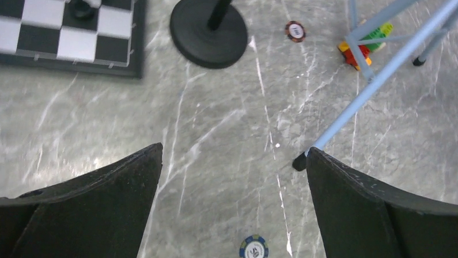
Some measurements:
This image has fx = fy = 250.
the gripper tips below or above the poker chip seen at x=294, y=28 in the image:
below
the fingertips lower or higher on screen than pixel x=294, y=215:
higher
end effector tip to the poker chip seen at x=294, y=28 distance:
33.9 cm
